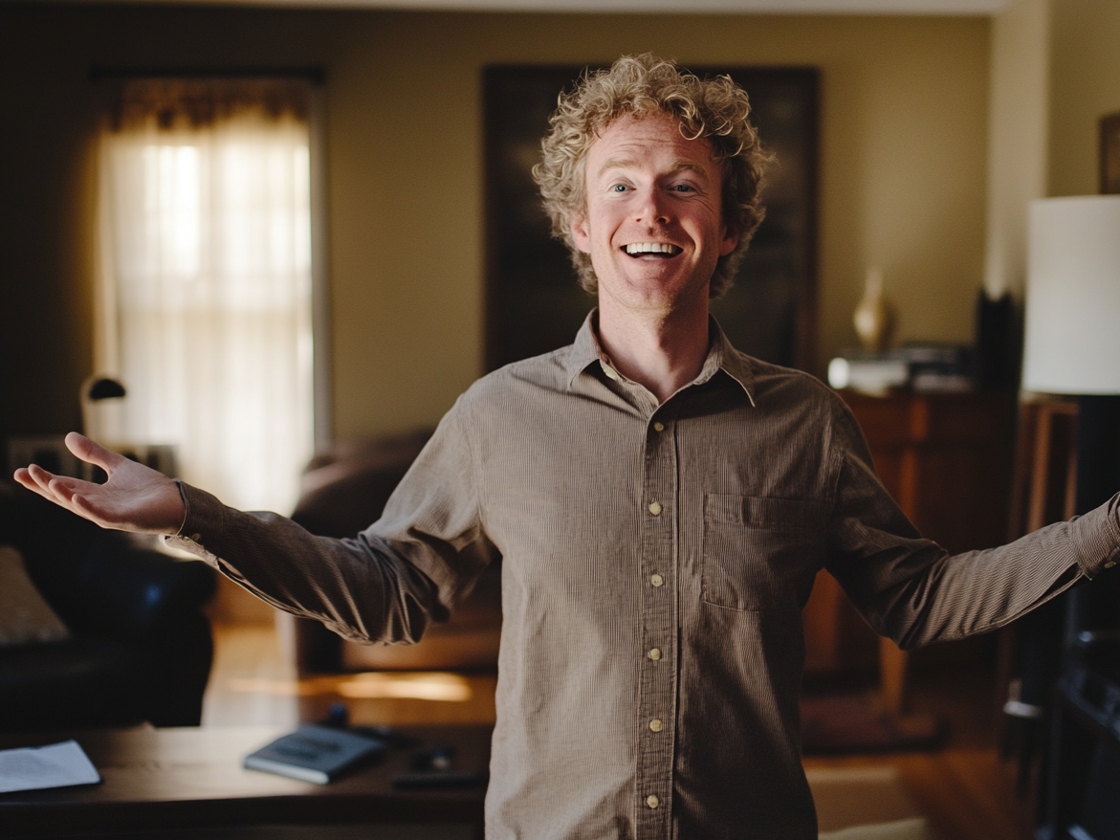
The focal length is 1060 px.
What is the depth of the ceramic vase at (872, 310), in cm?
448.8
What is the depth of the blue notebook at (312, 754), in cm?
224.8
